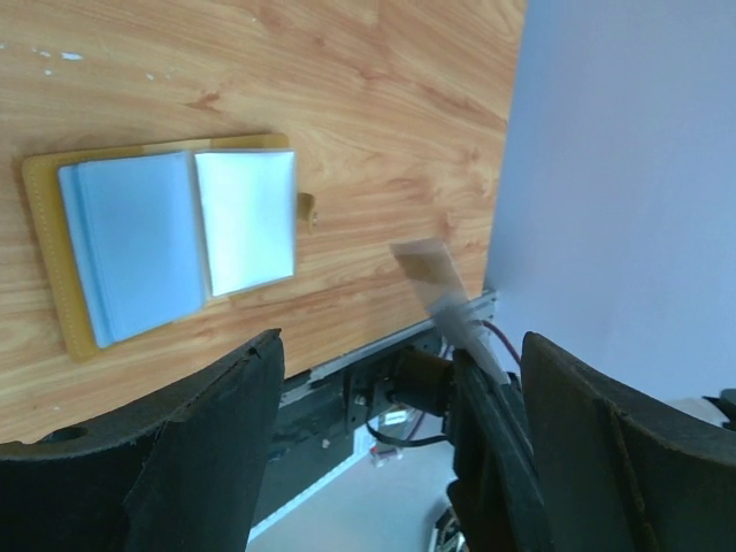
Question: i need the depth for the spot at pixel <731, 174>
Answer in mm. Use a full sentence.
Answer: The camera is separated from the spot at pixel <731, 174> by 592 mm.

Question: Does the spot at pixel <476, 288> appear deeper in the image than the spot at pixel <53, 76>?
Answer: Yes

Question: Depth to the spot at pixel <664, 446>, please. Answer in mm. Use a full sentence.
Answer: The spot at pixel <664, 446> lies at roughly 66 mm from the camera.

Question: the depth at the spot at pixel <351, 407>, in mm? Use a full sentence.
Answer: Seen from the camera, the spot at pixel <351, 407> lies at a depth of 489 mm.

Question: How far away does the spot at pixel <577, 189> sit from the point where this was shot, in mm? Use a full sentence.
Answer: From the viewpoint of this photo, the spot at pixel <577, 189> is 698 mm away.

